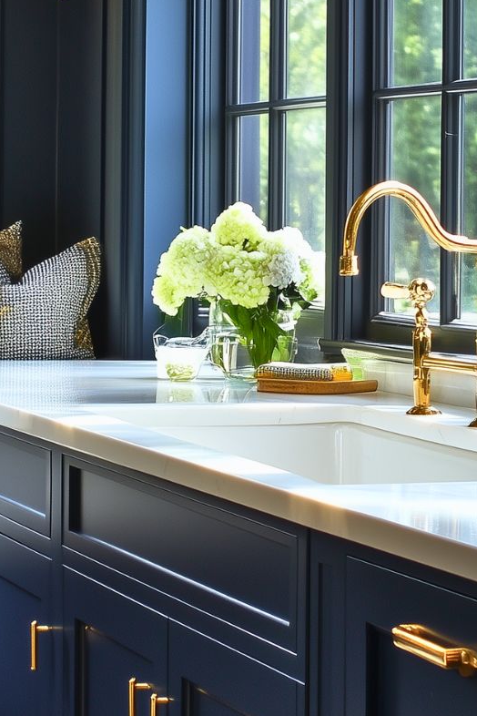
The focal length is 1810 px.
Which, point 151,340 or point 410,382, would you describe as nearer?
point 410,382

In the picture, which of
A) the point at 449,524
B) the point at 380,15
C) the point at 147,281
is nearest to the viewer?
the point at 449,524

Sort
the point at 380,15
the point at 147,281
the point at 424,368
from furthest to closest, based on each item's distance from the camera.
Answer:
the point at 147,281, the point at 380,15, the point at 424,368

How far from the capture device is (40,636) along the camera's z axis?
2877 millimetres

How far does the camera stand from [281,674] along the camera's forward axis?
2046 millimetres

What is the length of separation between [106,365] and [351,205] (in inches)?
27.4

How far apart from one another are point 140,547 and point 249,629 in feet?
1.24

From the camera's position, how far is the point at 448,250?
274 cm

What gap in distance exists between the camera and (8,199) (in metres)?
4.33

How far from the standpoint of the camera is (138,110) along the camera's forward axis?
13.0 ft

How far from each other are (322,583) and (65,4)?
264 cm

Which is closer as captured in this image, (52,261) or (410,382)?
(410,382)

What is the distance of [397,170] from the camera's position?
3256 millimetres

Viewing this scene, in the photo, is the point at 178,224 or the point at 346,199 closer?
the point at 346,199

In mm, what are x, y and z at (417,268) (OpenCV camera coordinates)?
(316, -159, 3209)

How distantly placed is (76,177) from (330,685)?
8.27ft

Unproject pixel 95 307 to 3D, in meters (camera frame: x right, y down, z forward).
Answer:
(-0.33, -0.12, 4.18)

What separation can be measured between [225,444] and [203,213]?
3.94ft

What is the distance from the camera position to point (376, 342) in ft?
10.8

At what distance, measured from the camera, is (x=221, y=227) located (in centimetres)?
329

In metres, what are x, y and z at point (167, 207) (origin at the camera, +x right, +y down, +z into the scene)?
(-0.16, -0.33, 4.00)

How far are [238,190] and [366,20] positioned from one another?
0.67 metres

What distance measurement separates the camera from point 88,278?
4.06 m
